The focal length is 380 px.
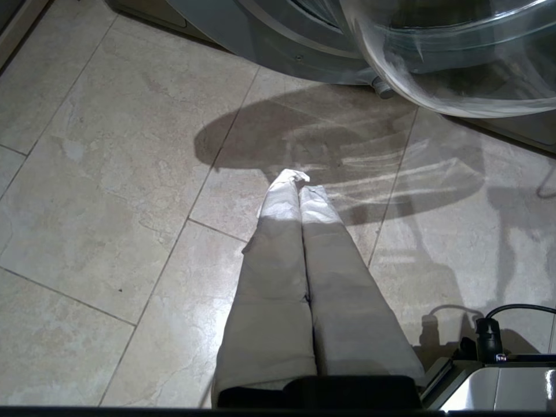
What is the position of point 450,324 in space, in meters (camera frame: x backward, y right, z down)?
(-0.654, 0.296, 0.199)

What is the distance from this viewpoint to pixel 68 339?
608 millimetres

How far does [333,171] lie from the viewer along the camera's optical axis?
28.50 inches

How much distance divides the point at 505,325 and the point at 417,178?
0.977 feet

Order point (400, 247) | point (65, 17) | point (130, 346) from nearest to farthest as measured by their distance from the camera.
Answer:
point (130, 346) → point (400, 247) → point (65, 17)

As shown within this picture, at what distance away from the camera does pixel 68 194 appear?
26.76 inches

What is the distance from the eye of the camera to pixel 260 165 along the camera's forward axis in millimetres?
719

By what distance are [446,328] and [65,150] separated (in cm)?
76.5

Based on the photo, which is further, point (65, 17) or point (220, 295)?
point (65, 17)

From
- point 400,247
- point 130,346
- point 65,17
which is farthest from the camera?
point 65,17

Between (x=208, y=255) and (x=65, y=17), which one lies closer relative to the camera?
(x=208, y=255)

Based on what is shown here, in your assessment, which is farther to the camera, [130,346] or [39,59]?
[39,59]

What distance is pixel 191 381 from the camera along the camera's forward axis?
60.2cm

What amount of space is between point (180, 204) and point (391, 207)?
0.391 m

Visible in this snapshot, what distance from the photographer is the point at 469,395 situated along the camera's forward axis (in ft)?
1.258

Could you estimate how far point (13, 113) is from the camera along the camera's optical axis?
720mm

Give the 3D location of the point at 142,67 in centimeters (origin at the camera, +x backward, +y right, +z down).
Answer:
(-76.6, -27.8, -29.0)

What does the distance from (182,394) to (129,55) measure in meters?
0.661

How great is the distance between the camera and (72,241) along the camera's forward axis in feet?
2.150

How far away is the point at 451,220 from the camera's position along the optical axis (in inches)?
27.95

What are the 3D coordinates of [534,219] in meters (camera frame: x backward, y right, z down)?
(-0.721, 0.479, 0.020)

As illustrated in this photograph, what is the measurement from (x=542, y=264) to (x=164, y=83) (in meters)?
0.796

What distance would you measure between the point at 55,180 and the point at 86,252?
15.5 centimetres
